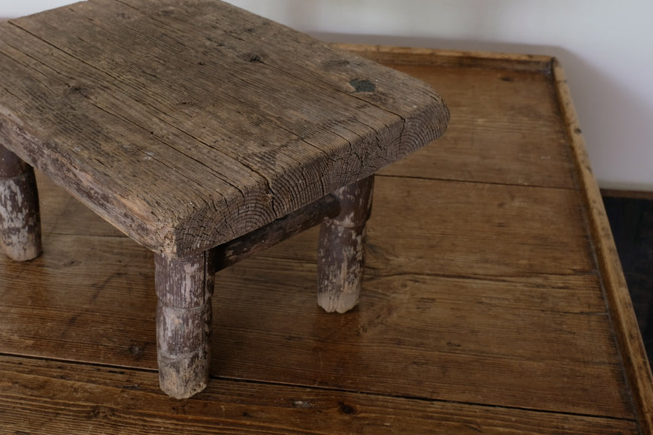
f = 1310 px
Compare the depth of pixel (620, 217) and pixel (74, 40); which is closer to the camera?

That's pixel (74, 40).

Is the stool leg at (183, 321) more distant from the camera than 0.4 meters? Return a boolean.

true

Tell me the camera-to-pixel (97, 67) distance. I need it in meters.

That's 1.027 meters.

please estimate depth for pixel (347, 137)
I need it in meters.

0.937 meters, roughly.

